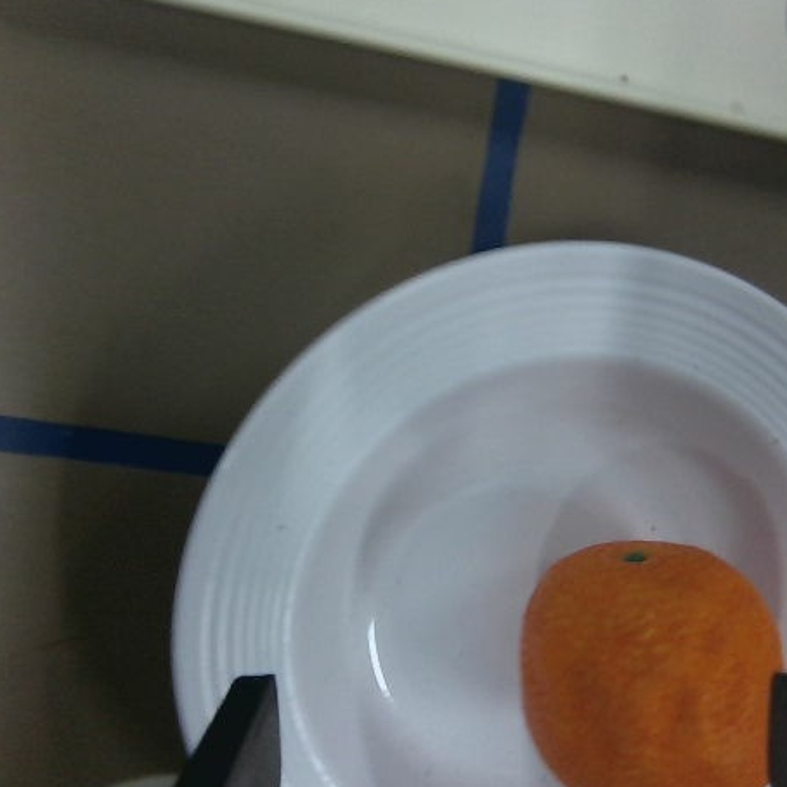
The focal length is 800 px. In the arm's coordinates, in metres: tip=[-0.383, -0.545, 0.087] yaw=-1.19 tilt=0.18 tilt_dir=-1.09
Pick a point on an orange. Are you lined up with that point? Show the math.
Orange: pixel (650, 642)
Where the gripper would land: (448, 571)
Offset right in the image ≈ 0.040 m
Offset up in the image ≈ -0.004 m
Image right, in the arm's axes = (cos(yaw), sin(yaw)) = (cos(-1.19), sin(-1.19)) = (0.372, -0.928)
Image up, in the arm's axes = (-sin(yaw), cos(yaw)) = (0.928, 0.372)
Move = offset right × image right + offset up × image up = 0.040 × (0.372, -0.928) + (-0.004) × (0.928, 0.372) = (0.011, -0.039) m
New position = tip + move = (-0.383, -0.545) + (0.011, -0.039) = (-0.372, -0.584) m
Length of the move = √(0.011² + (-0.039)²) = 0.041 m
Lined up (within 0.02 m)? 0.041 ≥ 0.02, so no
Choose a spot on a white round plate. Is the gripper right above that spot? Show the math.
White round plate: pixel (536, 403)
Where the gripper would land: (448, 571)
Offset right in the image ≈ 0.024 m
Offset up in the image ≈ 0.052 m
Image right, in the arm's axes = (cos(yaw), sin(yaw)) = (cos(-1.19), sin(-1.19)) = (0.372, -0.928)
Image up, in the arm's axes = (-sin(yaw), cos(yaw)) = (0.928, 0.372)
Move = offset right × image right + offset up × image up = 0.024 × (0.372, -0.928) + 0.052 × (0.928, 0.372) = (0.057, -0.003) m
New position = tip + move = (-0.383, -0.545) + (0.057, -0.003) = (-0.326, -0.548) m
Length of the move = √(0.057² + (-0.003)²) = 0.057 m
Lined up (within 0.02 m)? 0.057 ≥ 0.02, so no
